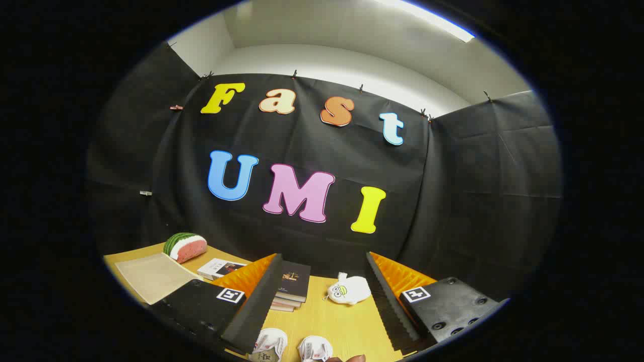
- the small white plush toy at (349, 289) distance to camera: 49.8 centimetres
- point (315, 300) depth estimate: 48.7 centimetres
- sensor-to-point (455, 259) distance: 55.2 centimetres
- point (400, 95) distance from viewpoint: 107.7 centimetres
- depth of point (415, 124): 104.8 centimetres
